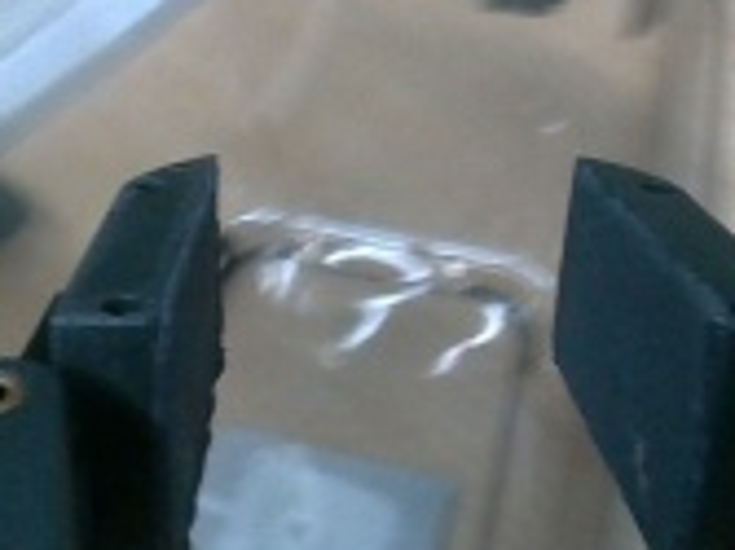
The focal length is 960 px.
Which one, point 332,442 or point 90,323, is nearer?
point 90,323

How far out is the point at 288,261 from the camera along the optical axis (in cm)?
31.5

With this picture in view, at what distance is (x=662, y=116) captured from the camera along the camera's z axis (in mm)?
182

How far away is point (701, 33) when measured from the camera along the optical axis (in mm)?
185

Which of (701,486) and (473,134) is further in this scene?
(473,134)

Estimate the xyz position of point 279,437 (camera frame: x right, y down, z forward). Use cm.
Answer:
(-2.7, 4.8, 28.7)

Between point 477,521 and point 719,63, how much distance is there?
0.143m

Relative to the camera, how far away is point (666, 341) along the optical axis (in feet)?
0.269

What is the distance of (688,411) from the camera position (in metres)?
0.078

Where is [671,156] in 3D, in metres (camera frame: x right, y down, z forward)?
(0.054, -0.022, 0.176)

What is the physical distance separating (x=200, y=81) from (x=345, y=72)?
5.6cm

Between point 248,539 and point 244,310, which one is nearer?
point 248,539

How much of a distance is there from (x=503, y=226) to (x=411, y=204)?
1.23 inches

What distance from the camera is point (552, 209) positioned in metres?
0.316

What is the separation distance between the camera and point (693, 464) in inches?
3.10

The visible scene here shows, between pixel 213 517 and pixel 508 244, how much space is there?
0.124 m

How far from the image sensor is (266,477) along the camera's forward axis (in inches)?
11.08

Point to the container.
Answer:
(402, 178)
